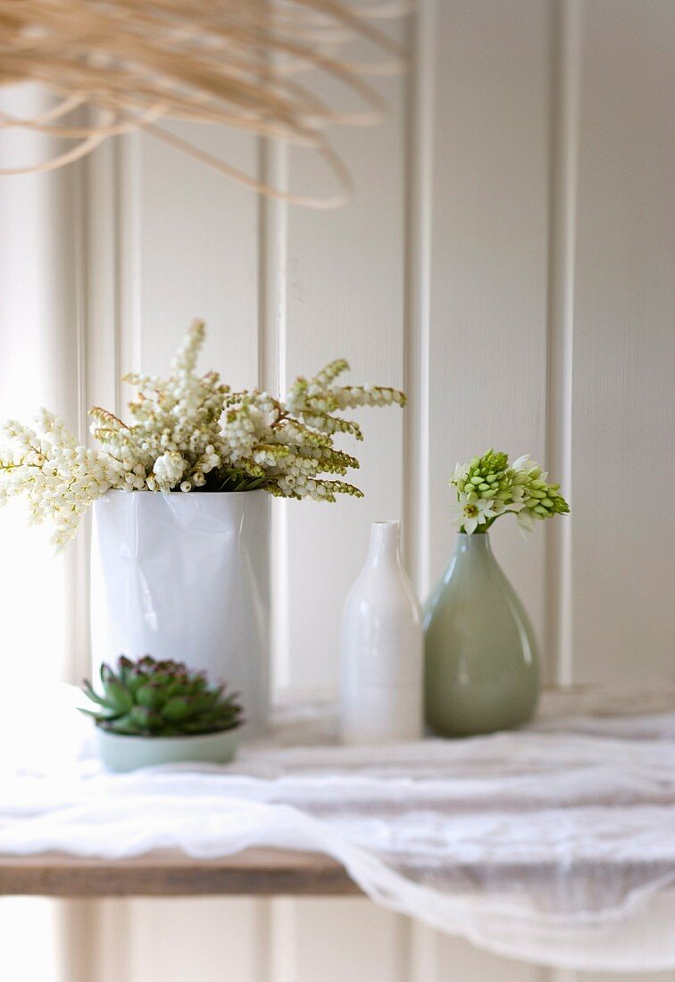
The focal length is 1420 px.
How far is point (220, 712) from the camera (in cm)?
97.1
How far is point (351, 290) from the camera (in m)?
1.206
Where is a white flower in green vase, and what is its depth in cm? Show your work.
Pixel: (504, 492)
Endpoints: (450, 483), (562, 496)
Span in the image = √((562 - 450)² + (496 - 483)²) = 113 px
True span ≈ 8.5 cm
Depth = focal length × true span / span in the image = 1420 × 8.5 / 113 = 106.8 cm
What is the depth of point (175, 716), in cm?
95.6
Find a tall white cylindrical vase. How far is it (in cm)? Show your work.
Pixel: (187, 586)
Endpoints: (120, 491), (266, 720)
Span in the image = √((266 - 120)² + (720 - 491)²) = 272 px
True span ≈ 19.7 cm
Depth = focal length × true span / span in the image = 1420 × 19.7 / 272 = 102.8 cm
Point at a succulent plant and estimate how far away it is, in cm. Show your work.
Pixel: (160, 700)
Endpoints: (84, 690), (241, 710)
Span in the image = √((241 - 84)² + (710 - 690)²) = 158 px
True span ≈ 10.7 cm
Depth = focal length × true span / span in the image = 1420 × 10.7 / 158 = 96.2 cm
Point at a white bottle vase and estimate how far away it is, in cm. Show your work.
Pixel: (381, 647)
Endpoints: (379, 742), (385, 521)
Span in the image = √((385 - 379)² + (742 - 521)²) = 221 px
True span ≈ 15.9 cm
Depth = focal length × true span / span in the image = 1420 × 15.9 / 221 = 102.2 cm
